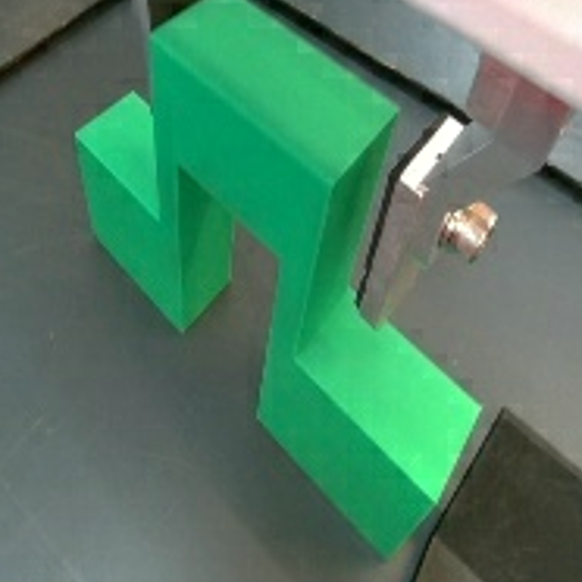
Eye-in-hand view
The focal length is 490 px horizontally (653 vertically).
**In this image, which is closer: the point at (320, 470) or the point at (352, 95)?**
The point at (352, 95)

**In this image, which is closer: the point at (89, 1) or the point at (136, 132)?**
The point at (136, 132)

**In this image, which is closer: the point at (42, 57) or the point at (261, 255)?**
The point at (261, 255)

